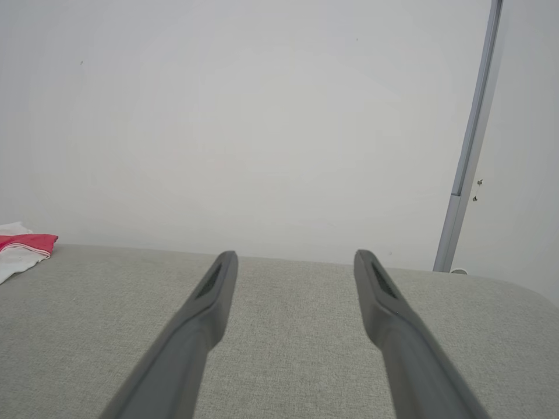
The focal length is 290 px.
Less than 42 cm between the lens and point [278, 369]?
yes
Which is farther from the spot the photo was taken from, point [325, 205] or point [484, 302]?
point [325, 205]
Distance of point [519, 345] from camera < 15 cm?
no
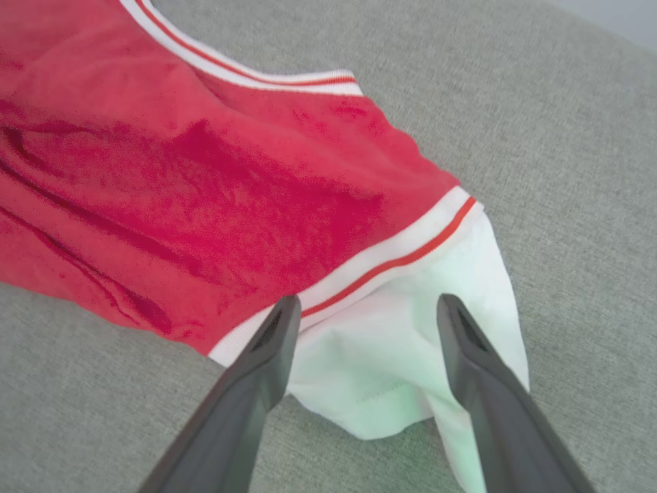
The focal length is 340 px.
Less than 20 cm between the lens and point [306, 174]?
yes
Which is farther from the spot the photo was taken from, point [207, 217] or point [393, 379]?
point [207, 217]
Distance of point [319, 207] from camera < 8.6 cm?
no
